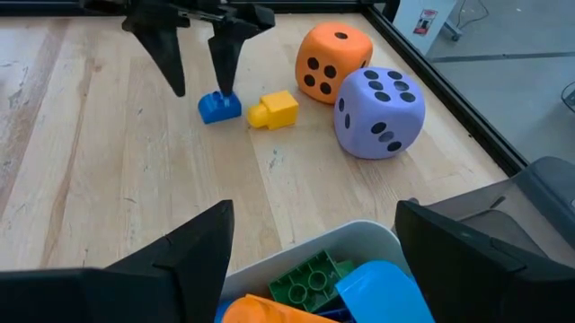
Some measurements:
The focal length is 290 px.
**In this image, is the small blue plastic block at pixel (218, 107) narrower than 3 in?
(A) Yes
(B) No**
A

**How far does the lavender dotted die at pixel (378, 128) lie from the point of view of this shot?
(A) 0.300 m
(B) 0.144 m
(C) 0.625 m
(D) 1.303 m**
A

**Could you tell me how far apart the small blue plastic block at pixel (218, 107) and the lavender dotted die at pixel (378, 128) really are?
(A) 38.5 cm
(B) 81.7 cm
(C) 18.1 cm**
C

